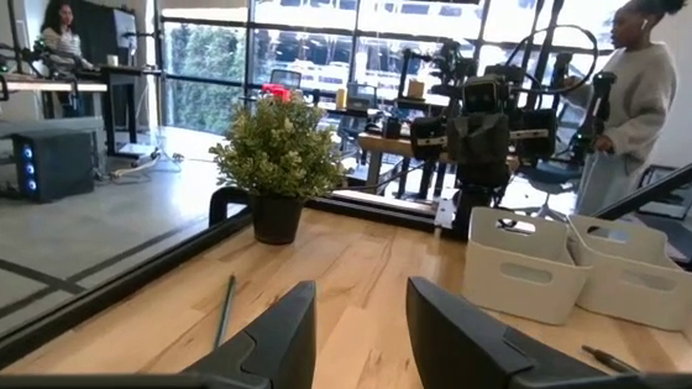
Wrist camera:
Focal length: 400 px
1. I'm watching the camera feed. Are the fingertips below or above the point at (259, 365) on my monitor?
above
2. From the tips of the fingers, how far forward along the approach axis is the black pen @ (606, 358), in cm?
25.1
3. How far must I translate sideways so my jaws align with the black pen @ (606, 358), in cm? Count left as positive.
-28.8
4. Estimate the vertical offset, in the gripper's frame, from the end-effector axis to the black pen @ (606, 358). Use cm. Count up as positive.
-21.9
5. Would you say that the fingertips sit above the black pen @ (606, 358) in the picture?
yes
